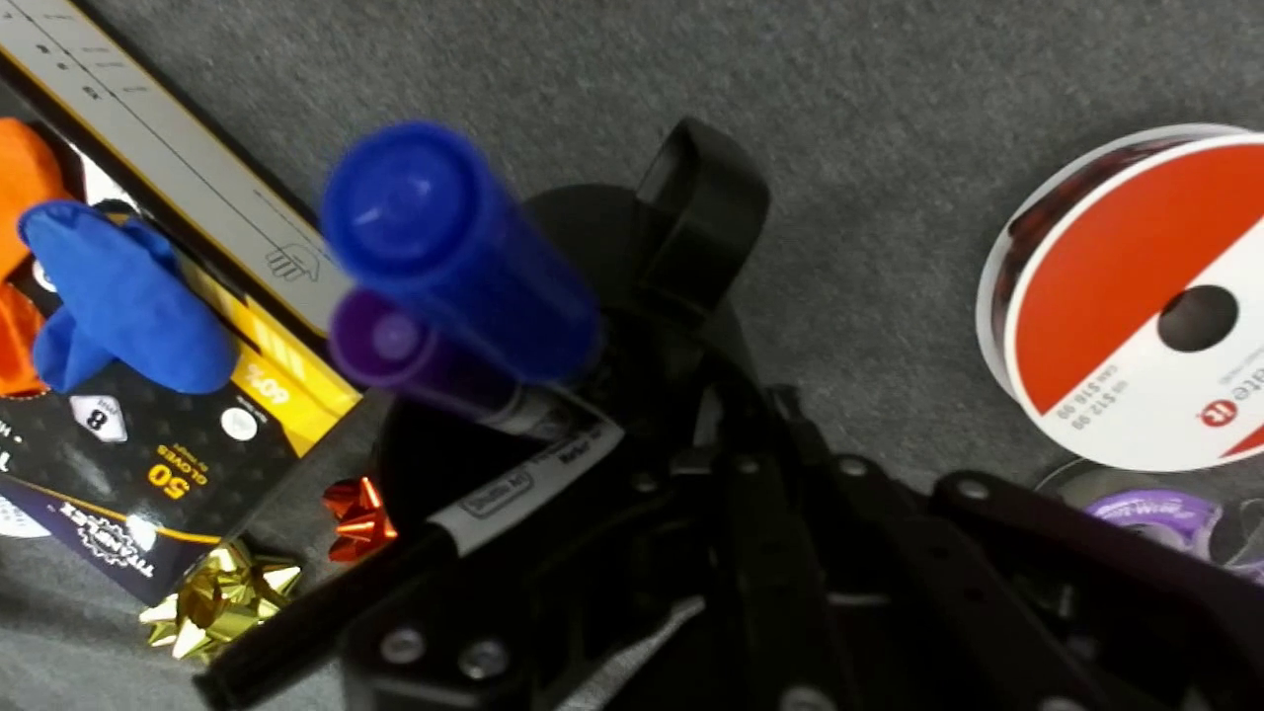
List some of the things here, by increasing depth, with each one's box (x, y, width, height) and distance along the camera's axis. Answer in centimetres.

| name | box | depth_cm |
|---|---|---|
| blue rubber glove | [18, 201, 220, 193] | 18.4 |
| red ribbon spool | [977, 124, 287, 347] | 20.2 |
| purple tape roll | [1085, 489, 138, 72] | 23.0 |
| red gift bow | [322, 477, 76, 86] | 26.4 |
| gold gift bow | [139, 541, 162, 121] | 29.4 |

